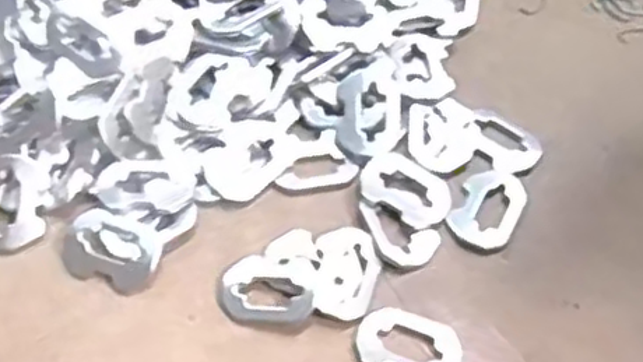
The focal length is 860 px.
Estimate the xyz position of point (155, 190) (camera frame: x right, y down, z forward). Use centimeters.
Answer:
(-10.6, 0.6, 55.4)

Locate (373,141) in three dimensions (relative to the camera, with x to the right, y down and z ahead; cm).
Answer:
(3.5, -2.6, 57.4)

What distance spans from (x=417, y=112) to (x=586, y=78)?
135 mm

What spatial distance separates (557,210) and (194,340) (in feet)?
0.802

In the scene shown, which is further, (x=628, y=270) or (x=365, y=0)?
(x=365, y=0)

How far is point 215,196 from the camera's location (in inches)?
21.98

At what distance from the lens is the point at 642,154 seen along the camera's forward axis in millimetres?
586

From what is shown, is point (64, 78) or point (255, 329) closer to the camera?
point (255, 329)

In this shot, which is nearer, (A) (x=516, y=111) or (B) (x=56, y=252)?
(B) (x=56, y=252)

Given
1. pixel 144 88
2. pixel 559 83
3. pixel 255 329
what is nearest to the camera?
pixel 255 329

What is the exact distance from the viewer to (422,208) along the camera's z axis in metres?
0.551

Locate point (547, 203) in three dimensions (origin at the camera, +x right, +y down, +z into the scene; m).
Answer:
(0.147, 0.015, 0.558)

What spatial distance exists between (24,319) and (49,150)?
113 mm

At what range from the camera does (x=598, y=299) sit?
1.713 feet

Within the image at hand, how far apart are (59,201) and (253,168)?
12.6 cm

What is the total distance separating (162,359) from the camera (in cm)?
49.8

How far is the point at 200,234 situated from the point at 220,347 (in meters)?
0.079

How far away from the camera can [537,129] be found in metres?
0.598

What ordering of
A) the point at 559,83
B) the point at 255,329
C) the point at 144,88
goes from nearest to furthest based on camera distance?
the point at 255,329, the point at 144,88, the point at 559,83

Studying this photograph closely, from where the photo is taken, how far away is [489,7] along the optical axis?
66.5 centimetres

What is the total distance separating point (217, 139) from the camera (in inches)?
22.61

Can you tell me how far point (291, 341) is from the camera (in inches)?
19.84

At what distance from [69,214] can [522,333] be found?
0.957 feet
